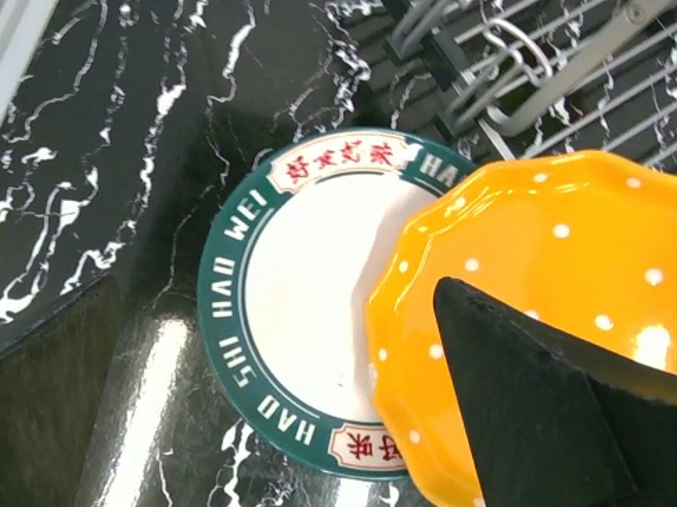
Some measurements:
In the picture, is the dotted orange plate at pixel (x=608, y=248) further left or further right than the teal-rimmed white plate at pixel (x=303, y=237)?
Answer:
Right.
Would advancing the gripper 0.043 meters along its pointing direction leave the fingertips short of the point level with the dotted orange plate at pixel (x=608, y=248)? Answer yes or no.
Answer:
Yes.
